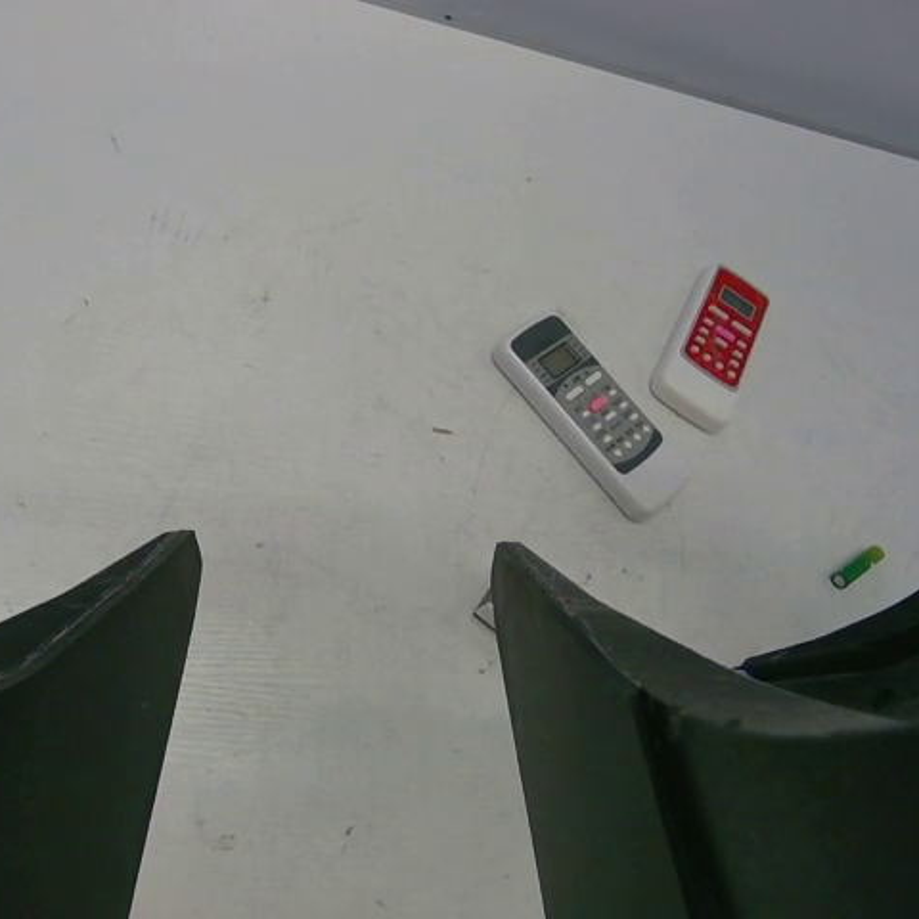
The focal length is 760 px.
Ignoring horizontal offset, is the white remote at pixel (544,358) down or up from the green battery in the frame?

Up

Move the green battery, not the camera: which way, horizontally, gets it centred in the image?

Left

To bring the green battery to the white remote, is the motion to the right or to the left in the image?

Left

